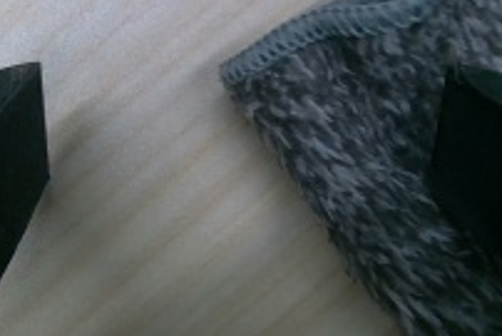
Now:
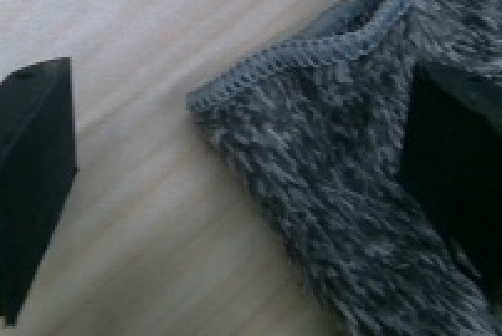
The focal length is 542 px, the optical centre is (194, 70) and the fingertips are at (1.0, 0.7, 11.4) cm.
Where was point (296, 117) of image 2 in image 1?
[339, 89]
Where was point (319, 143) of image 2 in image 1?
[364, 118]
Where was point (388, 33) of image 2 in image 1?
out of view
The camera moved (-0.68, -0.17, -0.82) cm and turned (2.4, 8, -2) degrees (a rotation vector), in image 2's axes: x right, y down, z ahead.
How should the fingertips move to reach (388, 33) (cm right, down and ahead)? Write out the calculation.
Match in image 1: out of view, so can't triangulate
Depth by eye ≈ 10.3 cm
Right of the camera = (x - centre x) · depth / focal length = (388 - 194) · 10.3 / 542 = 3.7 cm
Down from the camera = (y - centre y) · depth / focal length = (33 - 70) · 10.3 / 542 = -0.7 cm
Offset = (right, down, depth) - fingertips = (3.7, -0.7, 10.3) - (1.0, 0.7, 11.4) = (2.7, -1.4, -1.1) cm
Would the fingertips close on that exact spot? maybe
